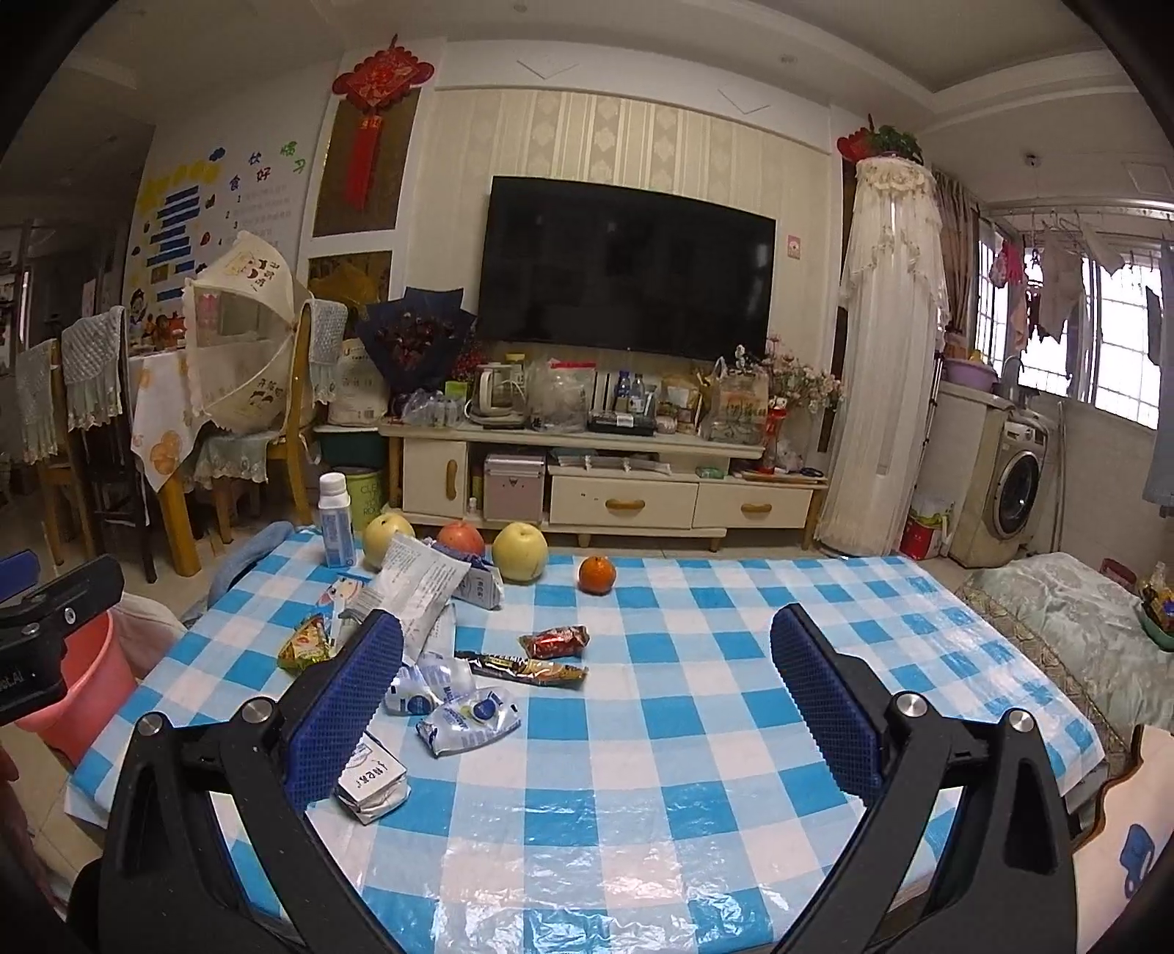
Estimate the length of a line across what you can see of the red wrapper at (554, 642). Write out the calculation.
Actual span ≈ 7.5 cm
Edge pixels: (522, 647), (589, 638)
Apparent span = √((589 − 522)² + (647 − 638)²) = 68 px
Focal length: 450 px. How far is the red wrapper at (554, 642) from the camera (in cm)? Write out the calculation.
Depth = focal length × actual span / apparent span = 450 × 7.5 / 68 = 49.6 cm
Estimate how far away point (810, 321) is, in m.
1.866
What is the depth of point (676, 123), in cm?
152.1
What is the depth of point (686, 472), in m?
1.738
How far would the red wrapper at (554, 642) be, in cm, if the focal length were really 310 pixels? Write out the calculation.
Depth = focal length × actual span / apparent span = 310 × 7.5 / 68 = 34.2 cm
